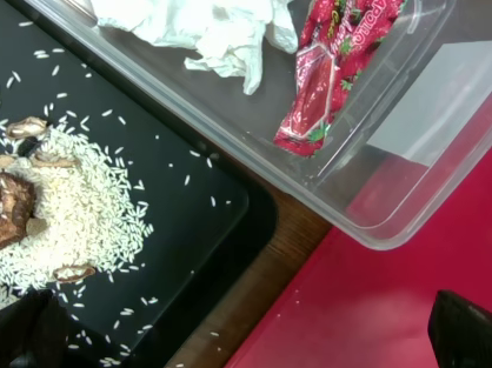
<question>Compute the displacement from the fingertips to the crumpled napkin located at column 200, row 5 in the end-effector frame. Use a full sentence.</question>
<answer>Expressed in the hand's own frame, the displacement to the crumpled napkin located at column 200, row 5 is 2.3 cm left, 6.3 cm up and 15.2 cm forward.</answer>
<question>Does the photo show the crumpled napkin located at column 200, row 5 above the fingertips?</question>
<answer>Yes.</answer>
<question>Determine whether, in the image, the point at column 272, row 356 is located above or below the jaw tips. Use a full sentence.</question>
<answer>The point at column 272, row 356 appears below the jaw tips in the image.</answer>
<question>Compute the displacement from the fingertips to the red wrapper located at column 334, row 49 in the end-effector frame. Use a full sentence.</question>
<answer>Expressed in the hand's own frame, the displacement to the red wrapper located at column 334, row 49 is 5.6 cm right, 3.7 cm up and 17.5 cm forward.</answer>
